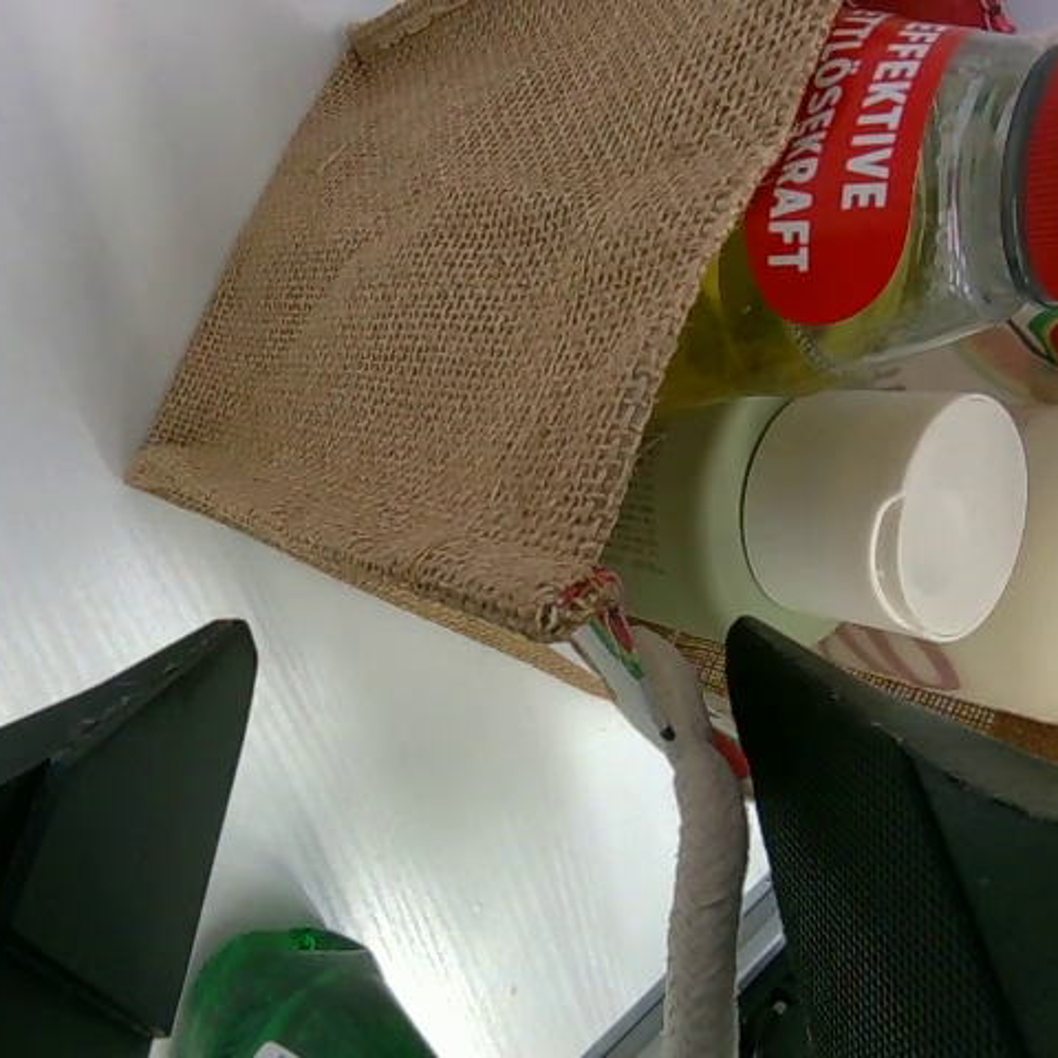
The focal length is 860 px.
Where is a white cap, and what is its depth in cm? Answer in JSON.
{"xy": [884, 497], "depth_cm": 15.0}
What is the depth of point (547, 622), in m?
0.090
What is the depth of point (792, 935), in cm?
11.6
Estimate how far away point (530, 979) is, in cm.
33.2
